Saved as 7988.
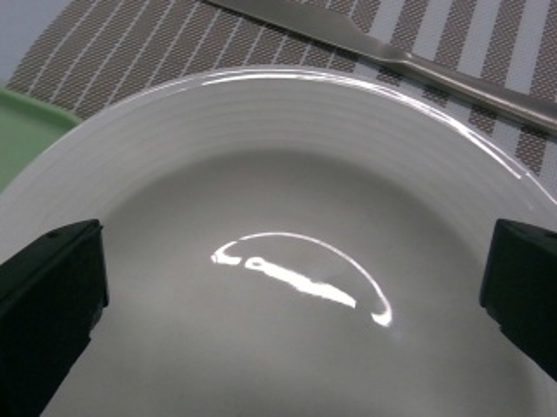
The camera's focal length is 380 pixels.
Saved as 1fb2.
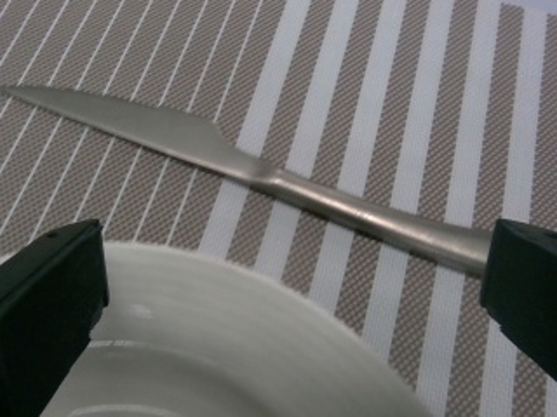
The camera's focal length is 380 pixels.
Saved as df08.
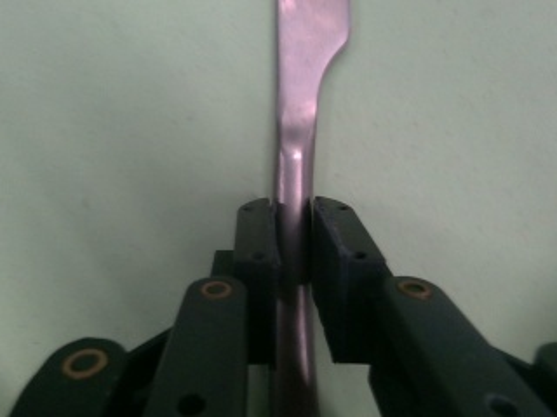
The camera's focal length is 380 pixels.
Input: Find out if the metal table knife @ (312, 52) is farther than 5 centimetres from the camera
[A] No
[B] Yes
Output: [B] Yes
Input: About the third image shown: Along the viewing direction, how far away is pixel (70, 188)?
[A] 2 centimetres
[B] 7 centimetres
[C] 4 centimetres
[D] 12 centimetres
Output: [D] 12 centimetres
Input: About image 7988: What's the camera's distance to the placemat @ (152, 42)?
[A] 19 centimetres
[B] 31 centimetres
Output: [A] 19 centimetres
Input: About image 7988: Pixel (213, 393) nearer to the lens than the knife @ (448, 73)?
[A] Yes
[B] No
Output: [A] Yes
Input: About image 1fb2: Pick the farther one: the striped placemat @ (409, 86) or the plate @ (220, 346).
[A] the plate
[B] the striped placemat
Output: [B] the striped placemat
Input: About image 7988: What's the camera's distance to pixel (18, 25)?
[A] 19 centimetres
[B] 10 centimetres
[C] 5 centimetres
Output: [A] 19 centimetres
